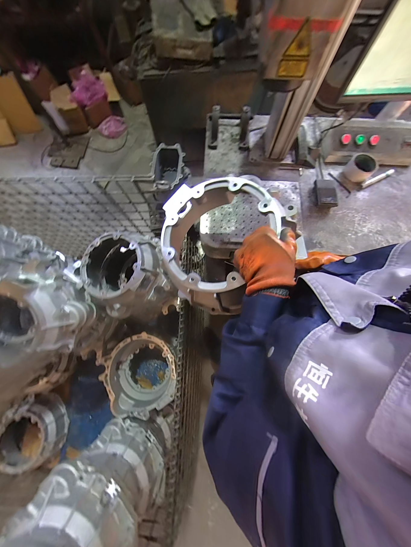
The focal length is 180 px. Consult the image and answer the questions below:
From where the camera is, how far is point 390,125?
2.229ft

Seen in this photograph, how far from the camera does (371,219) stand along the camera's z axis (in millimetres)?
647

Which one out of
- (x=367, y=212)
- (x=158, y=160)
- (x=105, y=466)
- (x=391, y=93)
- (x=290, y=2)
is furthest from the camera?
(x=158, y=160)

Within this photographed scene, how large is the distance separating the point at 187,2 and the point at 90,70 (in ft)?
4.629

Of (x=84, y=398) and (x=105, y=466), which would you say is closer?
(x=105, y=466)

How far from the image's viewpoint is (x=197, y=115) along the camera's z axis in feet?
4.395

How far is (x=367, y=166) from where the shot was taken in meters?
0.687

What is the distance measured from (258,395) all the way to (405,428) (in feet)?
0.389

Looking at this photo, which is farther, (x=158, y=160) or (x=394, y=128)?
(x=158, y=160)

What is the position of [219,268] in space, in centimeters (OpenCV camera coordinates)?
(9.1, -3.0, 120.0)

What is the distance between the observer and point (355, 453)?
103 millimetres

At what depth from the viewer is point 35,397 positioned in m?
1.002

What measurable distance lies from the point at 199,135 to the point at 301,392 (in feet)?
6.042

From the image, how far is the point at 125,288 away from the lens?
2.081ft

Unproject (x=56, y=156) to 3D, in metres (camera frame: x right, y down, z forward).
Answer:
(-1.365, -1.075, 1.689)

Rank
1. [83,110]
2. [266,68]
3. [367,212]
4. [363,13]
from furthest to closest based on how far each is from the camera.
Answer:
[83,110] → [367,212] → [363,13] → [266,68]

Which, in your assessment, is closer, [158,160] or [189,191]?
[189,191]

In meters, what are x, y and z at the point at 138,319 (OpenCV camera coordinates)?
(-0.406, 0.279, 1.115)

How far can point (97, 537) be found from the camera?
1.443ft

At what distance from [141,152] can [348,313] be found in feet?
7.262

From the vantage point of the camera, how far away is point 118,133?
188.1cm

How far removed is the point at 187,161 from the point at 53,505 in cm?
213.0

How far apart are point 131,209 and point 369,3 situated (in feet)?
2.478
